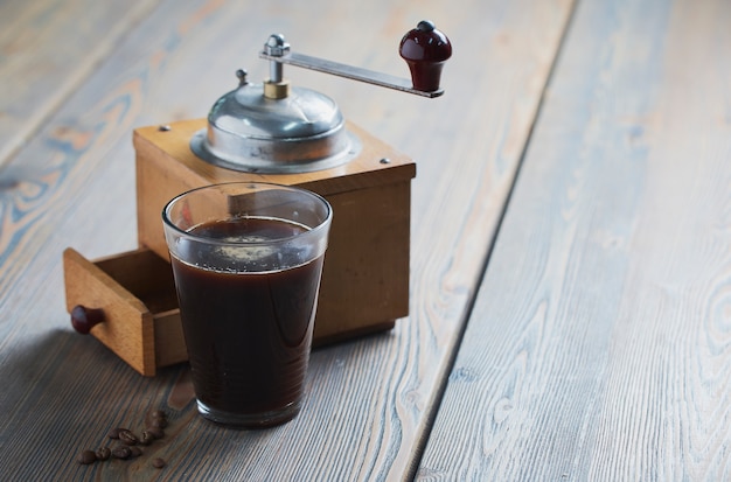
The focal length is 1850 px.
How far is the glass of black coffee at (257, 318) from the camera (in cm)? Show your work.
Opposite edges: (247, 181), (247, 426)
Actual size ≈ 12.8 cm
Size in the image = 426 - 181 = 245 px
Depth = focal length · actual size / size in the image = 1850 · 12.8 / 245 = 96.7 cm
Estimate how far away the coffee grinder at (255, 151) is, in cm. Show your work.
Opposite edges: (62, 253), (410, 251)
Actual size ≈ 19.8 cm
Size in the image = √((410 - 62)² + (253 - 251)²) = 348 px
Depth = focal length · actual size / size in the image = 1850 · 19.8 / 348 = 105.3 cm
